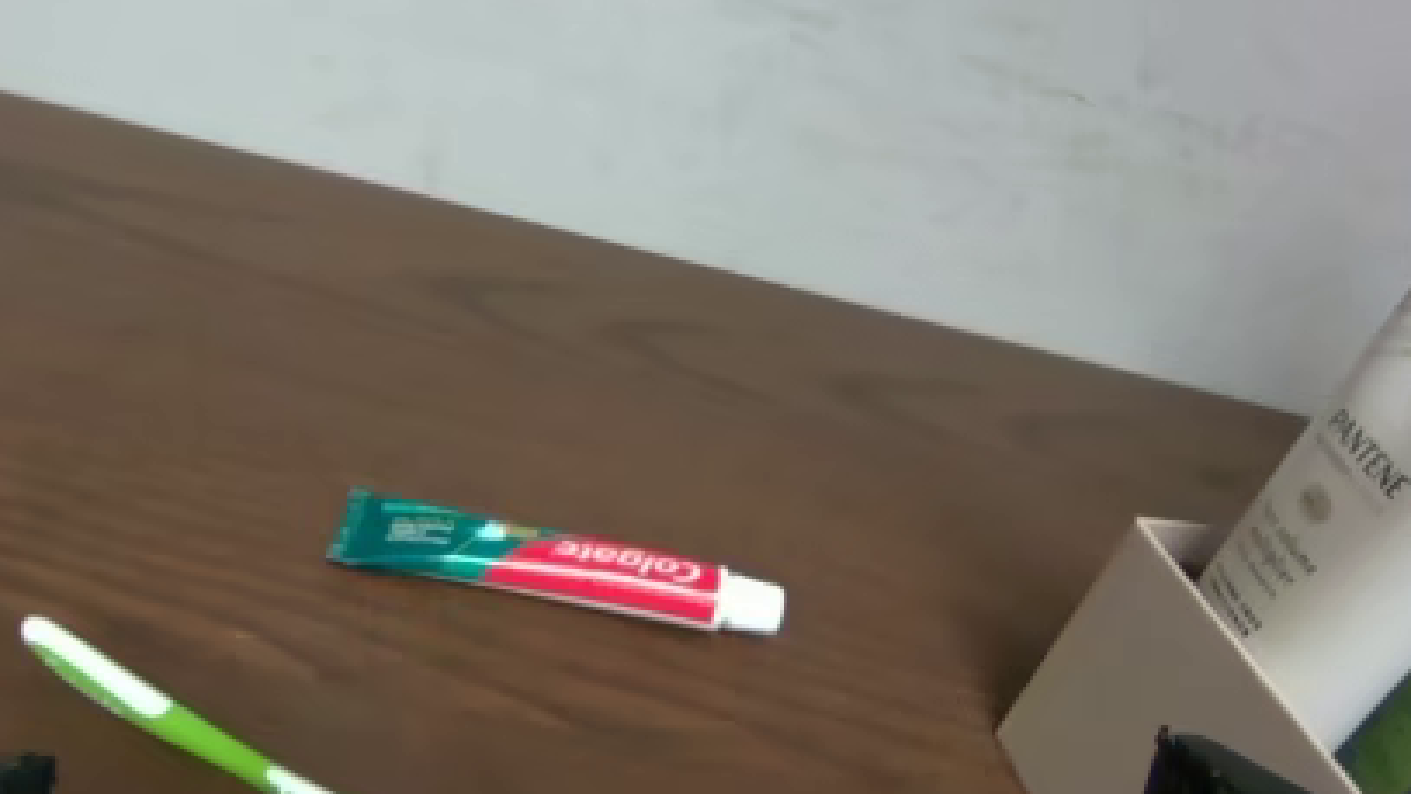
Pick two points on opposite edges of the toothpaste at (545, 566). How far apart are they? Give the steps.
True size: about 14.6 cm
Opposite edges: (342, 525), (780, 614)
Size in pixels = sqrt((780 - 342)^2 + (614 - 525)^2) = 447 px
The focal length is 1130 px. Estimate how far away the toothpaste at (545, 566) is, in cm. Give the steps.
Distance from the camera = focal length * true size / size in pixels = 1130 * 14.6 / 447 = 36.9 cm
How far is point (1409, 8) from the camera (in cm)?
53.7
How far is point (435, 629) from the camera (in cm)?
34.7
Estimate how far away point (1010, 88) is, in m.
0.567
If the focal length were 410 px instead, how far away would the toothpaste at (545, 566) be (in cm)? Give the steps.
Distance from the camera = focal length * true size / size in pixels = 410 * 14.6 / 447 = 13.4 cm
